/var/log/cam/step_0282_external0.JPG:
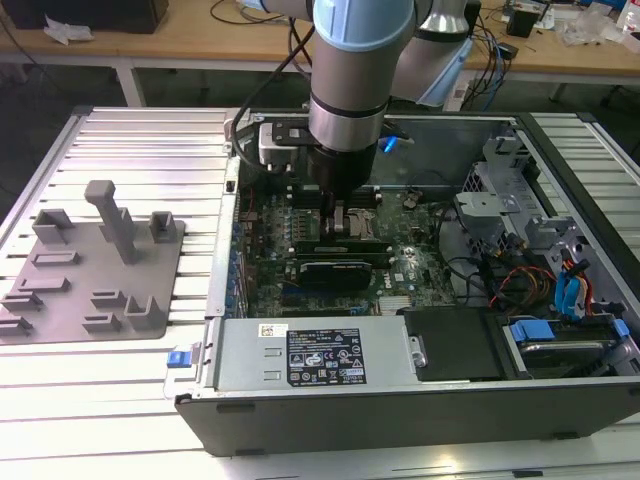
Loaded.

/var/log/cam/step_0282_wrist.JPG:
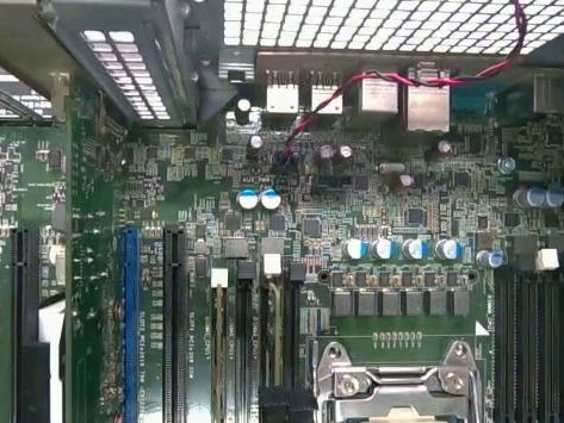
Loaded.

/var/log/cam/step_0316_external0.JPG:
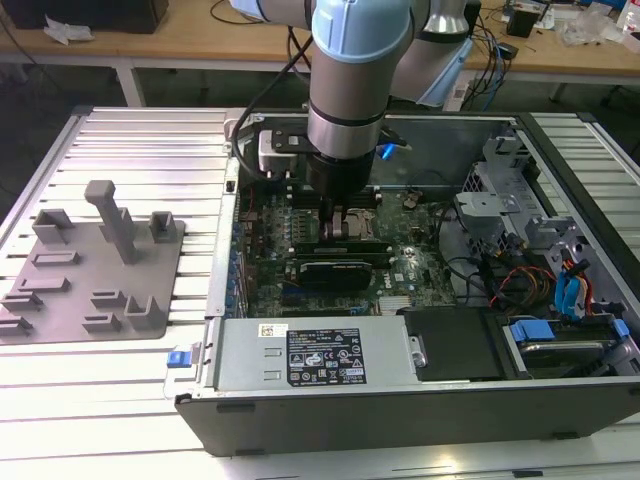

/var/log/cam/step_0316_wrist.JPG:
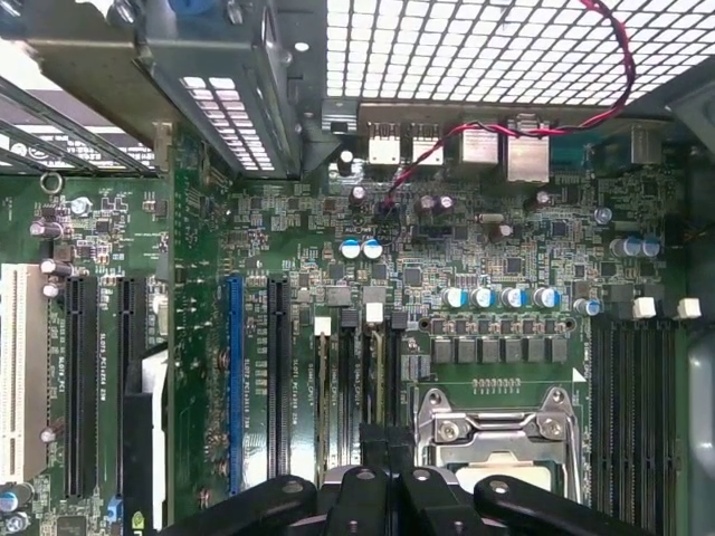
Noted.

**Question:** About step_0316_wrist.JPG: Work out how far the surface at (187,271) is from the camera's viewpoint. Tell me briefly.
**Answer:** Maybe 128 mm.

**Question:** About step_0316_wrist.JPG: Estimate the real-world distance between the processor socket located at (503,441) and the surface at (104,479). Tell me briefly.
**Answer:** Somewhere around 171 mm.

